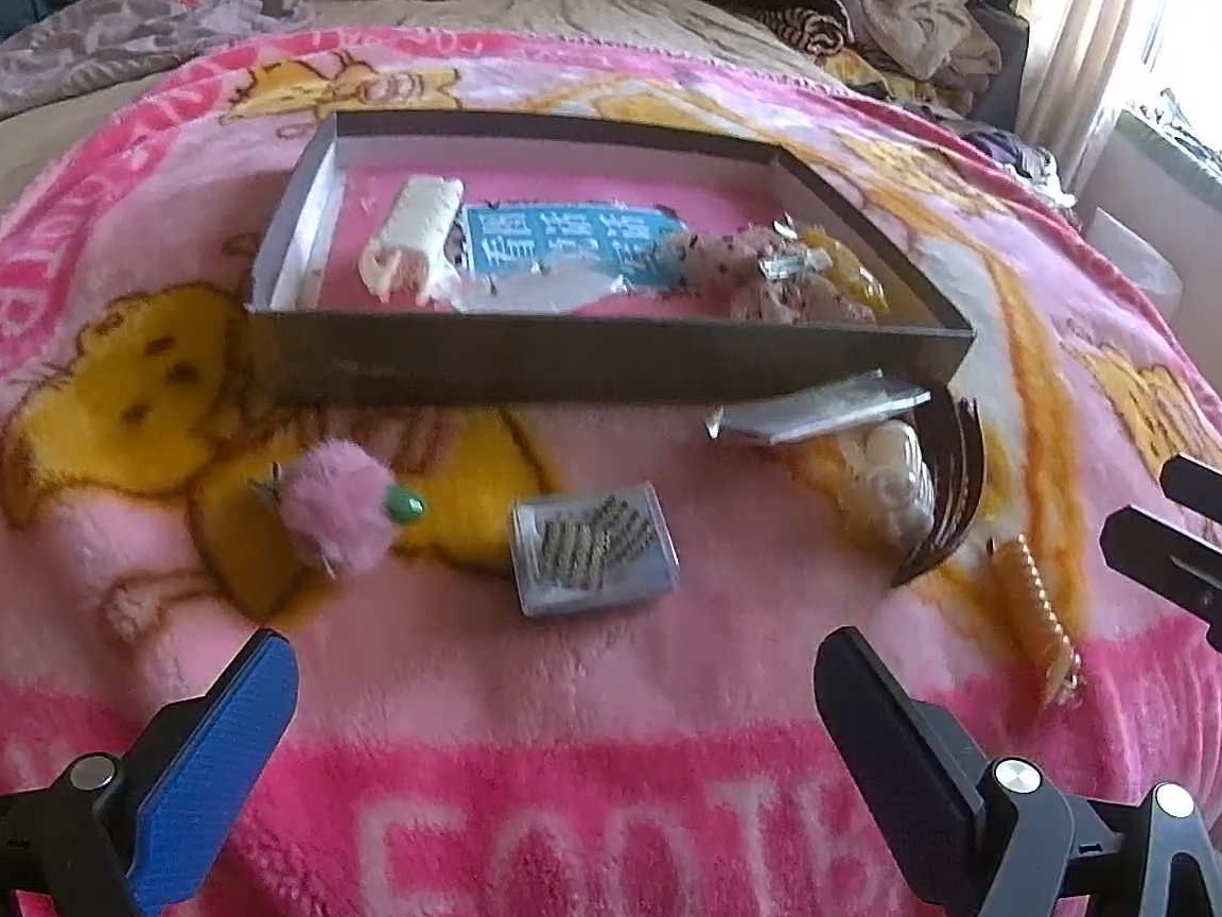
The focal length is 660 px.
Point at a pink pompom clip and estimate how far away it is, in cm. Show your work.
Position in the image: (342, 513)
Endpoints: (305, 451), (381, 560)
Apparent span = sqrt((381 - 305)**2 + (560 - 451)**2) = 133 px
Real span ~ 3.6 cm
Depth = focal length * real span / apparent span = 660 * 3.6 / 133 = 17.9 cm
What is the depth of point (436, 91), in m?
0.483
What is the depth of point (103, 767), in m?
0.063
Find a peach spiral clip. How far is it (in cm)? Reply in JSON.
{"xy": [1044, 613], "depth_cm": 19.5}
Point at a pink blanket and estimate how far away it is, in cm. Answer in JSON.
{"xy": [554, 847], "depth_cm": 14.4}
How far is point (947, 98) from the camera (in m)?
1.417
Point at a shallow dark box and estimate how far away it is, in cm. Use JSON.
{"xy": [617, 343], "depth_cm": 21.9}
